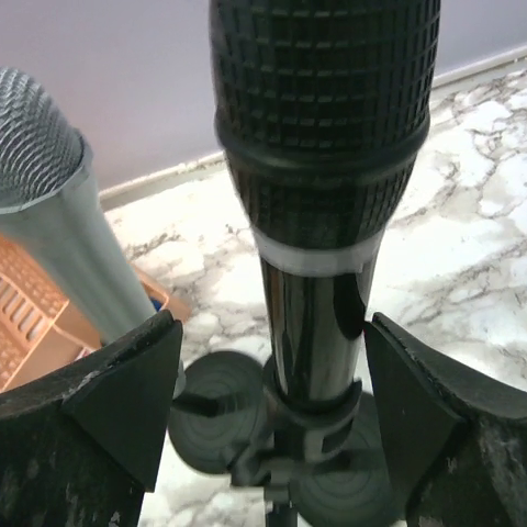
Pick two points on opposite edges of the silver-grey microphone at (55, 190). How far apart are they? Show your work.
Actual size ≈ 4.0 cm
Edge pixels: (2, 233), (91, 162)
Apparent size = √((91 - 2)² + (233 - 162)²) = 114 px
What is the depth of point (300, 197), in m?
0.090
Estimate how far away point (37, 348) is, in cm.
41.1
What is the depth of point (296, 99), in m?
0.077
